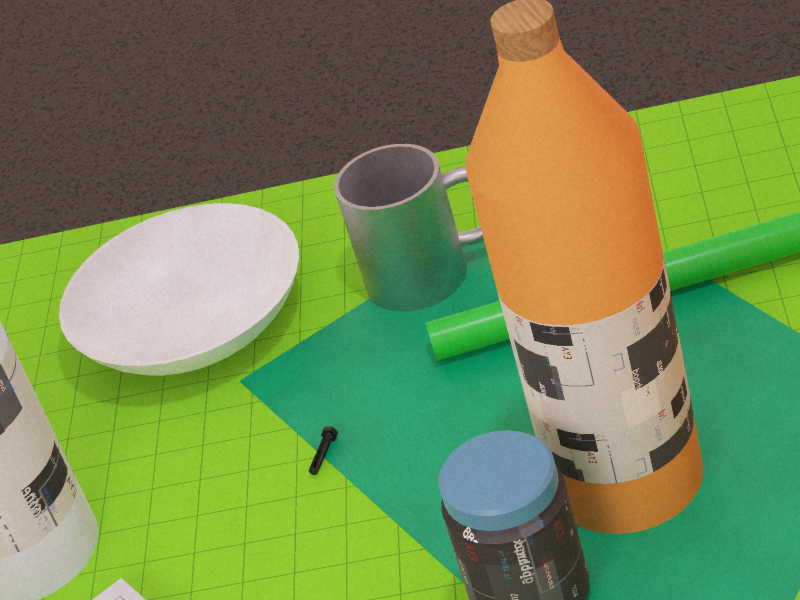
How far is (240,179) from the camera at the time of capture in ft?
8.446

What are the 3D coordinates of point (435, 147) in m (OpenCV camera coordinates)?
(0.047, -0.203, 2.524)

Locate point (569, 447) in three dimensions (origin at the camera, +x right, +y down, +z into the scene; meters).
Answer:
(0.091, 0.079, 1.016)

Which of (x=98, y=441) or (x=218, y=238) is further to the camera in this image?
(x=218, y=238)

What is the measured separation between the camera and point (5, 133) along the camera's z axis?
281.6 cm

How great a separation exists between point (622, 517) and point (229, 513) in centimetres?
24.4

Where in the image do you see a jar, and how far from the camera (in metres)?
[512, 520], 0.951 metres

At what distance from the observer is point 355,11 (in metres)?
2.849

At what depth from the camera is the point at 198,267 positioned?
1319mm

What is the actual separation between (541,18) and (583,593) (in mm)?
315

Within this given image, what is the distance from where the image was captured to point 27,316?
1.339m

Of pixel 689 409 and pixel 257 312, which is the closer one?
pixel 689 409

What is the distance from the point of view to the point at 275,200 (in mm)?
1377

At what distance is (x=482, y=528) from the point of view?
0.956 m

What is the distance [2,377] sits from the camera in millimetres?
1044

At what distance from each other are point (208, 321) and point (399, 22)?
157.9cm

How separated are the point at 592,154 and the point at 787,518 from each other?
0.255 meters

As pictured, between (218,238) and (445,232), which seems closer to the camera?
(445,232)

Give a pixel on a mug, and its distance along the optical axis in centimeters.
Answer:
[406, 232], 120.1 centimeters
